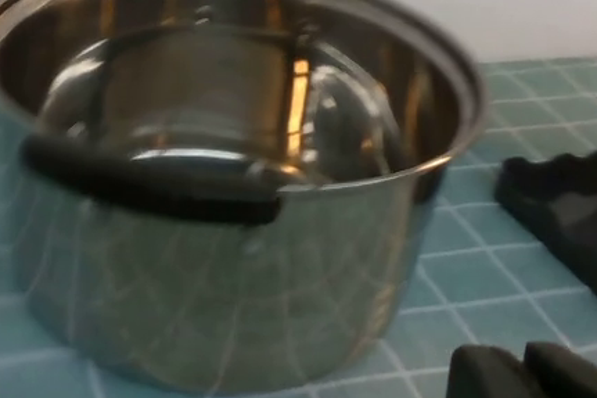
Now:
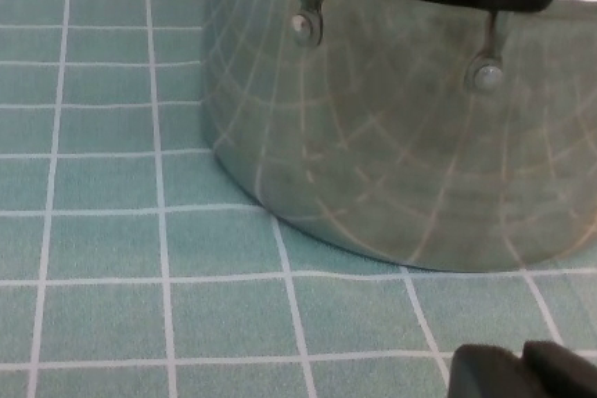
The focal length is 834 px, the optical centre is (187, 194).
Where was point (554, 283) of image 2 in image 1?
[334, 395]
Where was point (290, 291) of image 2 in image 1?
out of view
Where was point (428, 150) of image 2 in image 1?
[214, 300]
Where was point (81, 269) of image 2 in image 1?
out of view
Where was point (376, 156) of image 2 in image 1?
[171, 306]
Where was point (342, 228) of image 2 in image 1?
[150, 367]
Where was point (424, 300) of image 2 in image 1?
out of view
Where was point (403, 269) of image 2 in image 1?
out of view
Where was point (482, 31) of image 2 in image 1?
hidden
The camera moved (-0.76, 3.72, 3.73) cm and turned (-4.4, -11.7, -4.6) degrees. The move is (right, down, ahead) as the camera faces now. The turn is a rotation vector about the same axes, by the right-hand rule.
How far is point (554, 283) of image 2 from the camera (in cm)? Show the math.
In image 1: (334, 395)
Lens distortion: small
Without the rotation = (334, 395) rotated by (4.4, 11.7, 4.6) degrees = (499, 356)
Shift in y = 356 - 283 = 73 px
Pixels from centre = 356 - 194 = 162 px
Depth = (focal length × move down - pixels from centre × move ahead) / shift = (834 × 3.72 - 162 × 3.73) / 73 = (3102.48 - 604.26) / 73 = 2498.22 / 73 = 34.2 cm
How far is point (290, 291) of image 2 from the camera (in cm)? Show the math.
In image 1: out of view, so can't triangulate
Depth by eye ≈ 33.3 cm
